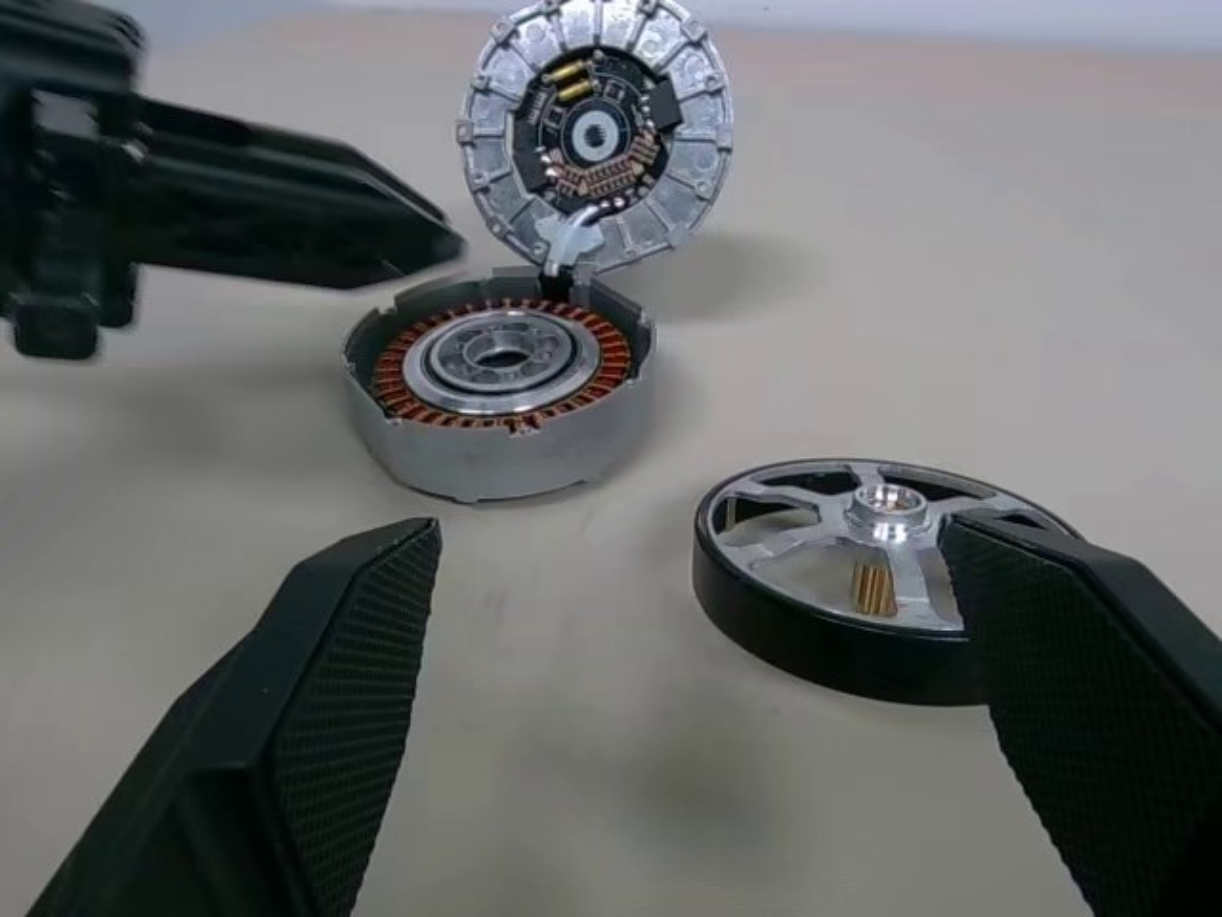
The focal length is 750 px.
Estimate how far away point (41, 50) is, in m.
0.135
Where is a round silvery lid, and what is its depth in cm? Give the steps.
Location: (596, 125)
Endpoints: (457, 137), (732, 137)
Size in pixels = 732 - 457 = 275 px
Physical size ≈ 9.1 cm
Depth = focal length * physical size / size in pixels = 750 * 9.1 / 275 = 24.8 cm
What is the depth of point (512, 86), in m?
0.243
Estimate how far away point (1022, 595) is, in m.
0.082
